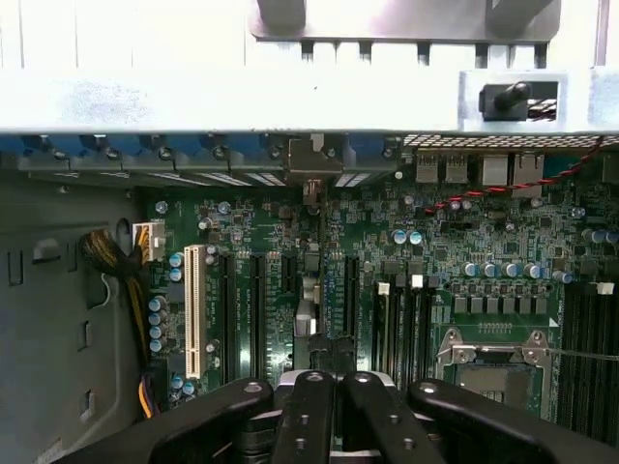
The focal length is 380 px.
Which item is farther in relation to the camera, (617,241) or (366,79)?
(617,241)

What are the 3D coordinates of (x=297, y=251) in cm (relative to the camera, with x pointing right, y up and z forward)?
(-0.7, -1.0, 25.0)

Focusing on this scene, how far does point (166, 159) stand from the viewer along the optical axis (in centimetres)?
14.0

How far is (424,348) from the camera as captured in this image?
0.820ft

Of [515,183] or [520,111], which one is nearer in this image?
[520,111]

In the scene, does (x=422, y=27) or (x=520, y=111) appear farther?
(x=422, y=27)

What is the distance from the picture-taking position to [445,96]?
96 millimetres

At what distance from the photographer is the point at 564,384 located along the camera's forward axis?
249 millimetres

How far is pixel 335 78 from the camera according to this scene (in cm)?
9.6

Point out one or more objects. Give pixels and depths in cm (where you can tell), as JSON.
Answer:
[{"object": "gpu", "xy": [308, 313]}, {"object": "processor socket", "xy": [493, 353], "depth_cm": 24.8}]

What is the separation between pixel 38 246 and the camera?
164mm

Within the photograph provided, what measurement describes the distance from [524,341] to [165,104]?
0.256 m

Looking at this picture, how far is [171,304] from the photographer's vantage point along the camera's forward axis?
0.829 ft

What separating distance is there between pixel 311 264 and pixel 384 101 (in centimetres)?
15.6

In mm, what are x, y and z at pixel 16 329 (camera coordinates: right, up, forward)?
(-119, -38, 154)

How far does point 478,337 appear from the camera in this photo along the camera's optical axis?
249 mm

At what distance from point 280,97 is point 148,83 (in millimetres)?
34

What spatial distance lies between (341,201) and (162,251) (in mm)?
121
